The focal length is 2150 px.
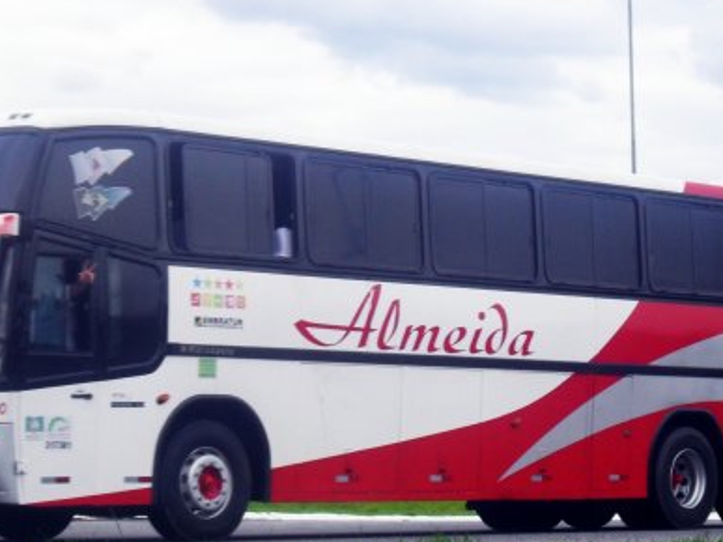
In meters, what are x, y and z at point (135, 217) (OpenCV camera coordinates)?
(-1.84, -0.43, 17.43)

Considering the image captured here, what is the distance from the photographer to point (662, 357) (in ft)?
74.6

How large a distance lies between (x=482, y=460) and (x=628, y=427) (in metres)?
2.27

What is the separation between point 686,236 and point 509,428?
3.77 m

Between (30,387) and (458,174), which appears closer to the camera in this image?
(30,387)

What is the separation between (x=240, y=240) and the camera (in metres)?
18.4

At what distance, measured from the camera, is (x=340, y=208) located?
19.5m

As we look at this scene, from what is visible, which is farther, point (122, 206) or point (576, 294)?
point (576, 294)

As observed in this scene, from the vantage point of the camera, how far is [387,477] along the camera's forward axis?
19.7 m

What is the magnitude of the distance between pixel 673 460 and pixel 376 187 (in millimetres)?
5105

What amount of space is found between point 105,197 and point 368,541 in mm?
3927

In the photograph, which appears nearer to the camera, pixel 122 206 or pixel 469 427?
pixel 122 206

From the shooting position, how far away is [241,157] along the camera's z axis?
18628 mm

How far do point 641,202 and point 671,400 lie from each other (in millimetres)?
2143

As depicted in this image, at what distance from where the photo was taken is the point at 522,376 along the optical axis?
69.4 feet

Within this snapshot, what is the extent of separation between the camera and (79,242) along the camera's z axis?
55.9 feet

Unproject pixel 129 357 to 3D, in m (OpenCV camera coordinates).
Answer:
(-1.87, 0.70, 17.31)

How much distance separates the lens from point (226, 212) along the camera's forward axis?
60.1ft

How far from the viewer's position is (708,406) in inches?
918

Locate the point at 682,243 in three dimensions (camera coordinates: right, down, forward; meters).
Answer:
(3.49, -0.29, 23.38)

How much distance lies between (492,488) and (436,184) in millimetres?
3000
